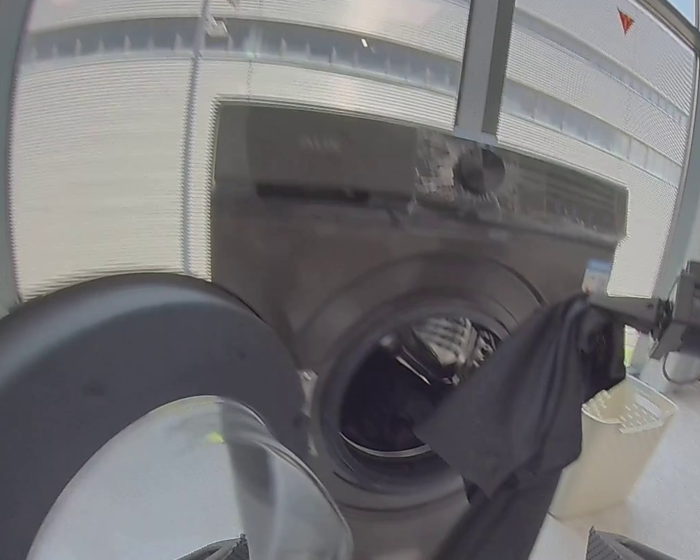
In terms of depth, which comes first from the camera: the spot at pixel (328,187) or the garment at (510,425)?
The garment at (510,425), I think.
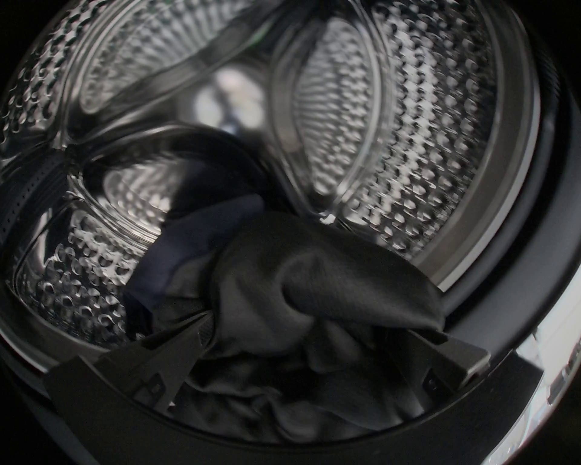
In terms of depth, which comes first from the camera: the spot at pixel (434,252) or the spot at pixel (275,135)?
The spot at pixel (275,135), I think.
